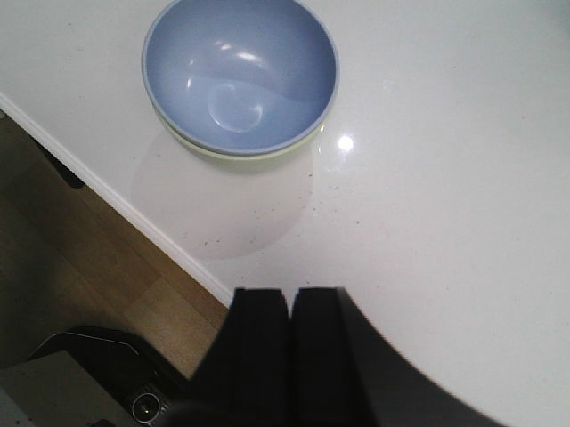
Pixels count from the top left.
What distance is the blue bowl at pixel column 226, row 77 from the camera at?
Approximately 0.358 meters

